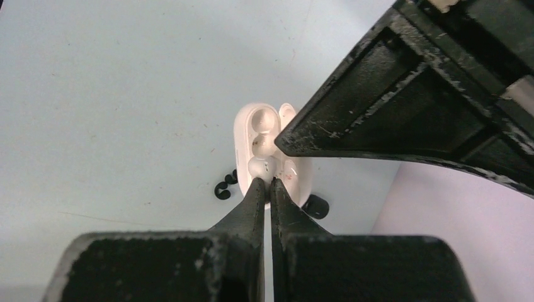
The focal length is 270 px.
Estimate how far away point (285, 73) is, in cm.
41.4
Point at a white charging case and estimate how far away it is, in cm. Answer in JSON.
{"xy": [260, 123], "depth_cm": 15.5}
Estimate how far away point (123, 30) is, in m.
0.294
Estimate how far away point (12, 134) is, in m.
0.268
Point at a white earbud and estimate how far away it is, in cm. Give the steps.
Location: (262, 163)
Endpoints: (248, 162), (275, 172)
Apparent size = √((275 − 248)² + (172 − 162)²) = 29 px
Real size ≈ 1.6 cm
Depth = focal length × real size / apparent size = 270 × 1.6 / 29 = 14.9 cm
